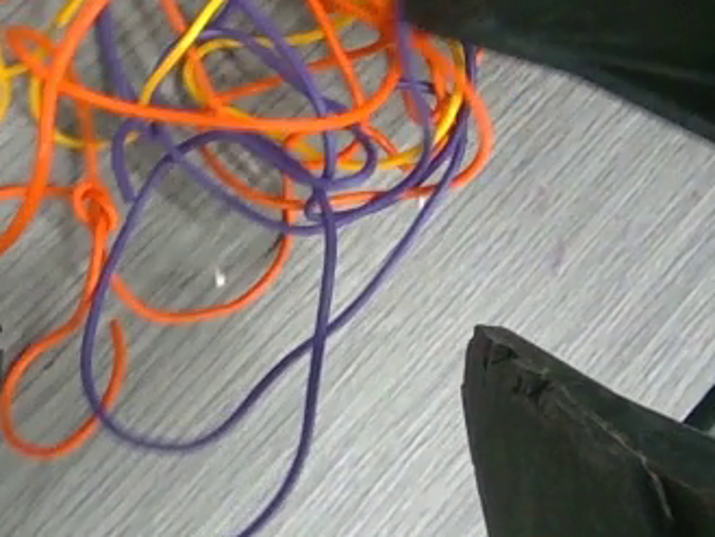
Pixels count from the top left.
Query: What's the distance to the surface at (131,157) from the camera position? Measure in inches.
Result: 6.8
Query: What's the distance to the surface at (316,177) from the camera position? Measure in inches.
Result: 7.6
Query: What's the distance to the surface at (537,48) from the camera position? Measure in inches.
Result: 5.6
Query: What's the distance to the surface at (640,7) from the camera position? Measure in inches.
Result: 5.2
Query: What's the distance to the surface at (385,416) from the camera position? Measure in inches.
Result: 8.5
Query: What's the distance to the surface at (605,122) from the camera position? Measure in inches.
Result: 9.1
